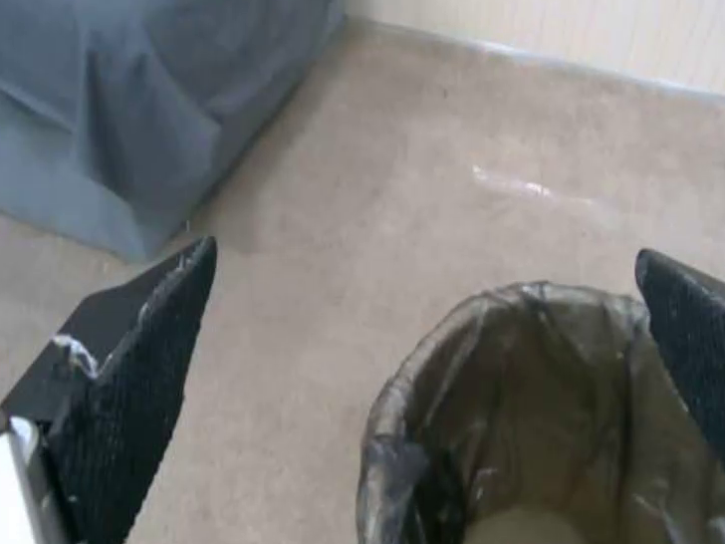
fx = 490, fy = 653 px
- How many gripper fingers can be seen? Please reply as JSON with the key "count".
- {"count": 2}
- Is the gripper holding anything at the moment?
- No, nothing is held between its two open jaws.
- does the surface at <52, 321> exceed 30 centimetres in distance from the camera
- yes
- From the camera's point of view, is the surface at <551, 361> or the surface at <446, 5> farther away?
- the surface at <446, 5>
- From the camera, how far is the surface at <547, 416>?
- 36.0 centimetres
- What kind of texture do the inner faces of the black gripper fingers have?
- Fine ridges
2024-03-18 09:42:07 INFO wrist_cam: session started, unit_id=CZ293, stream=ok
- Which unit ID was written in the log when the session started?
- CZ293
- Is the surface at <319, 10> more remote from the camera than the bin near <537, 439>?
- yes
